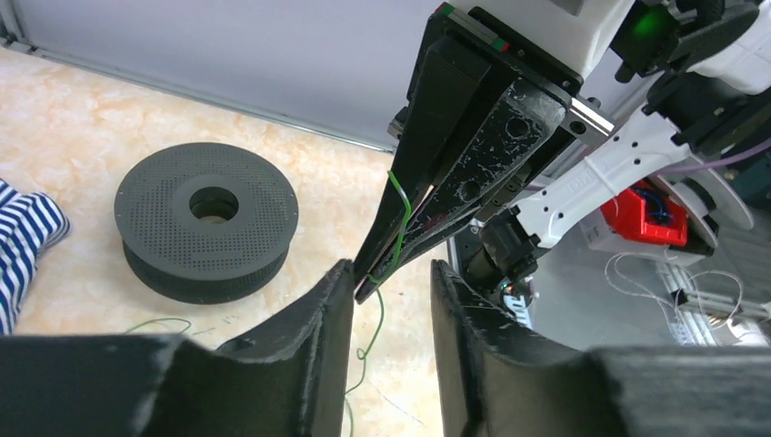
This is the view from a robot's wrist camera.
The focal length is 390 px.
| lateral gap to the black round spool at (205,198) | Left: 23 centimetres. |
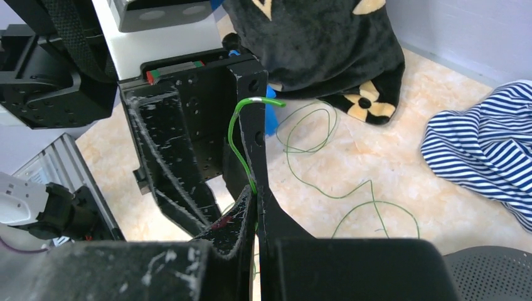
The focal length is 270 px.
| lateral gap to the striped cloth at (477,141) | Right: 33 centimetres. |
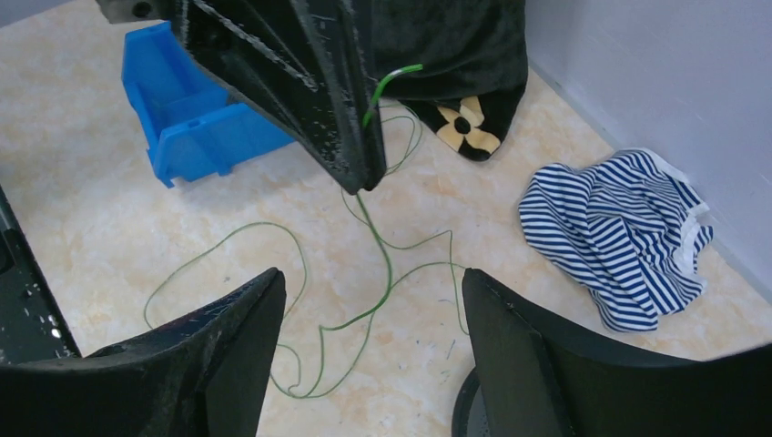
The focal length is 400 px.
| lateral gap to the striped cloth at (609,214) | Right: 28 centimetres. |
